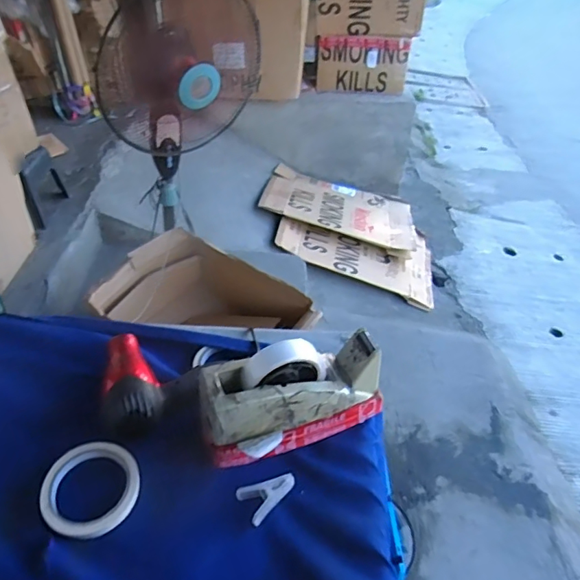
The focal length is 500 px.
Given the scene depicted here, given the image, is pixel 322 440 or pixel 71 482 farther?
pixel 322 440

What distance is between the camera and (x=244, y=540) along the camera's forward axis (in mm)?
491

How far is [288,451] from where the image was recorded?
0.566 metres

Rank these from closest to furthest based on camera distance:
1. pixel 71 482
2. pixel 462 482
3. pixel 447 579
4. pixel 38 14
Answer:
pixel 71 482 → pixel 447 579 → pixel 462 482 → pixel 38 14

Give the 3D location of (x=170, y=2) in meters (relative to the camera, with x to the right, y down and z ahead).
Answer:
(-0.518, -1.246, 2.143)

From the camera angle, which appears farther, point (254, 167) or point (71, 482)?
point (254, 167)

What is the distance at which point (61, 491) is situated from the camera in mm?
511

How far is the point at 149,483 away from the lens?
1.722 ft

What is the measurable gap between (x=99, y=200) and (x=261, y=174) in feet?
3.111

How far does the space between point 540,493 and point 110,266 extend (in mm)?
1616

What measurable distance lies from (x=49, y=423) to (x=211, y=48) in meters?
2.159

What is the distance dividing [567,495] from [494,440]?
0.950ft

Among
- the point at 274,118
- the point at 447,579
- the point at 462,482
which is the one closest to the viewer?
the point at 447,579

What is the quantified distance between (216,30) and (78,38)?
1.954 ft

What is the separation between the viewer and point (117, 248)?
6.192 feet

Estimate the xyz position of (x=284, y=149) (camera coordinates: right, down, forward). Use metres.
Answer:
(-0.030, -0.745, 2.631)

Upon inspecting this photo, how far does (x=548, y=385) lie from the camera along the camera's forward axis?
1945 millimetres

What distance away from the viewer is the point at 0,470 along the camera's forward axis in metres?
0.517

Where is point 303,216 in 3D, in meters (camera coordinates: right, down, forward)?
(0.059, -0.335, 2.269)

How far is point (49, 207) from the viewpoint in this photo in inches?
68.42

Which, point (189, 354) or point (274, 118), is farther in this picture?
point (274, 118)

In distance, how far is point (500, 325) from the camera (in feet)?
7.147

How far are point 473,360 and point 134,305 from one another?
48.59 inches
